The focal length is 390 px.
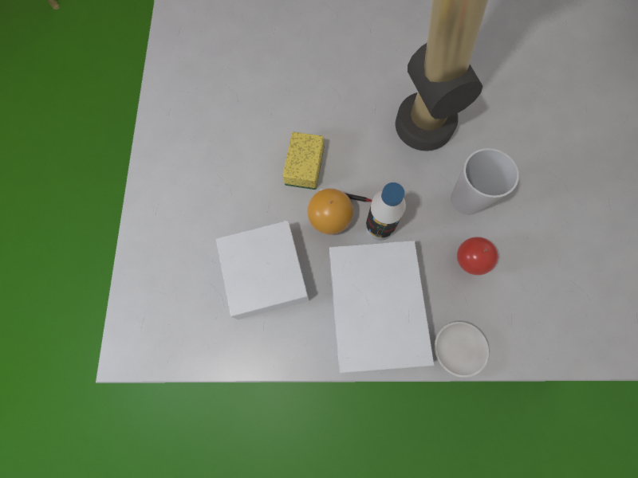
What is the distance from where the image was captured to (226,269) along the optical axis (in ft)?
1.944

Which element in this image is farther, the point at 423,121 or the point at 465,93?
the point at 423,121

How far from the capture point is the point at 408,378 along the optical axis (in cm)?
59.0

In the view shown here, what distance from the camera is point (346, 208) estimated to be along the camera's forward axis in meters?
0.607

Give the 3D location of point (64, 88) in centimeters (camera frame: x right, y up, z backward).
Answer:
(-101.5, 60.4, -155.4)

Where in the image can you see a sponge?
(303, 160)

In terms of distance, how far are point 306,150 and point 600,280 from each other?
525 mm

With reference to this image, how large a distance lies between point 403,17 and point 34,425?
1513 mm

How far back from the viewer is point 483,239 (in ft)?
1.973

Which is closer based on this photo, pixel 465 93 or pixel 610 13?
pixel 465 93

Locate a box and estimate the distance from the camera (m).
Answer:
(261,270), 0.591 m

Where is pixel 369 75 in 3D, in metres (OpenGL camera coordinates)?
(0.098, 0.317, -0.753)

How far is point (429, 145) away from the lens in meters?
0.680

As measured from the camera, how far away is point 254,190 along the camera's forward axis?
686mm

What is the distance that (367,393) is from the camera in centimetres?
119.8

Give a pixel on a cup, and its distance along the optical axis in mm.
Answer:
(486, 178), 642 mm

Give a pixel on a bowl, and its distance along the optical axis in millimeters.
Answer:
(461, 349), 597 millimeters

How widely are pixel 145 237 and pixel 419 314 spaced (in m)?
0.467

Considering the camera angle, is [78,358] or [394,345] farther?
[78,358]

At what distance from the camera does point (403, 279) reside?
0.579m

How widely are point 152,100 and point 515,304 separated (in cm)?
74.3
